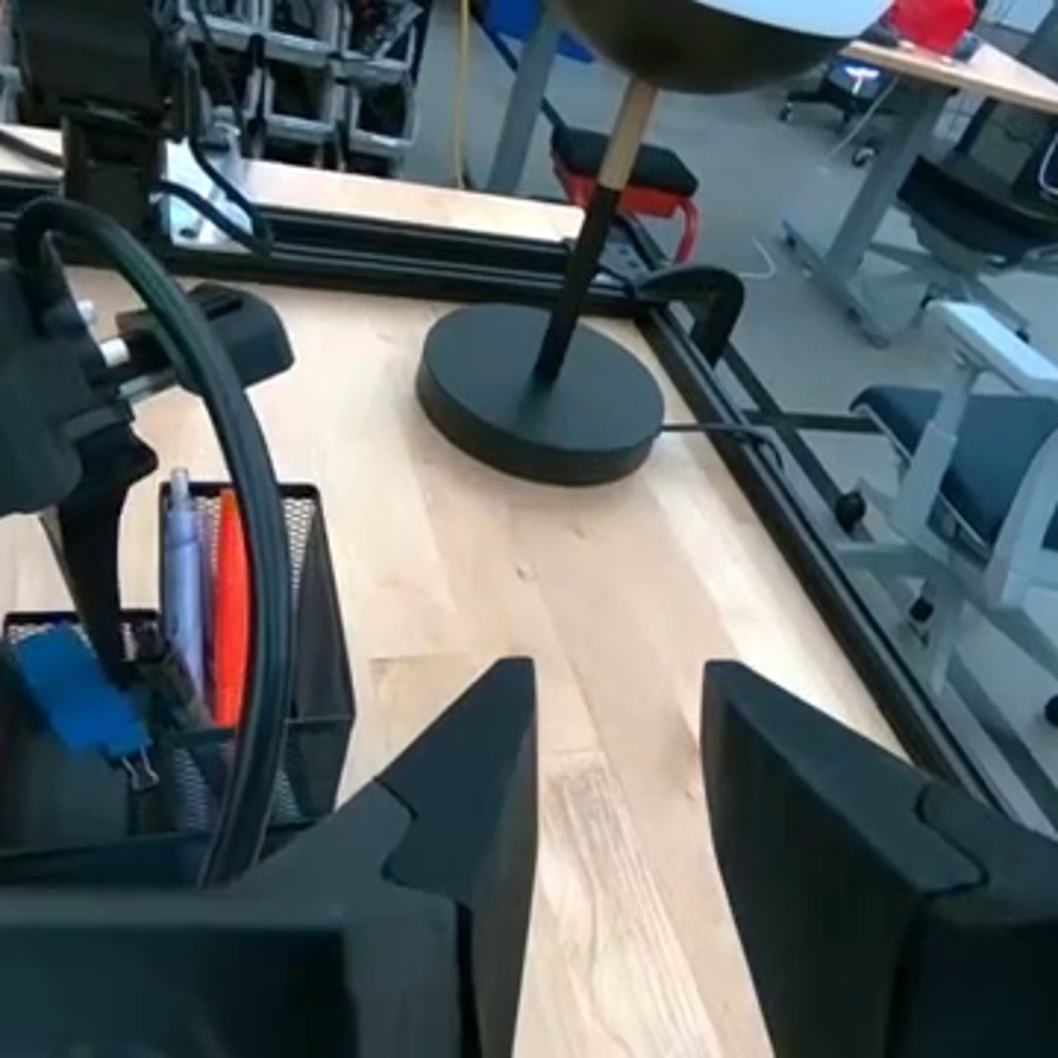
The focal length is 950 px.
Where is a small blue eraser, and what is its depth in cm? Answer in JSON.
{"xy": [89, 709], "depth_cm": 26.8}
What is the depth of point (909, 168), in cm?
289.8
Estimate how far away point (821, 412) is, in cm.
239.8
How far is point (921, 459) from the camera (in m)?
1.505
